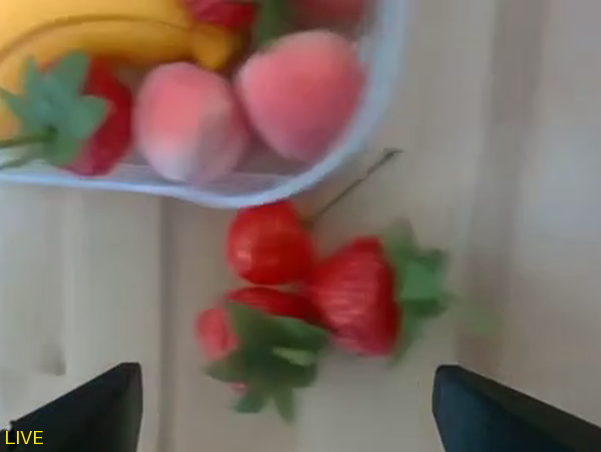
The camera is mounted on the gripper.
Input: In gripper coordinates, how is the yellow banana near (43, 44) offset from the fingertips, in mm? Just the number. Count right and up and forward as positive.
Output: -64, 71, 60
